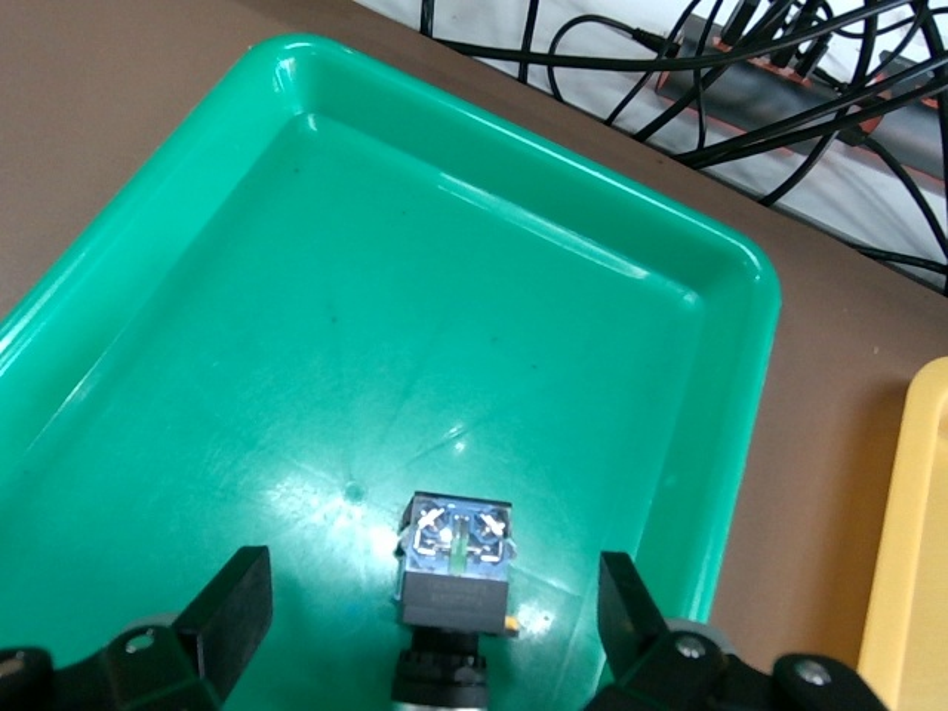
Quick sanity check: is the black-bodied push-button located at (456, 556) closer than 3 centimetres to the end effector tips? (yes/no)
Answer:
yes
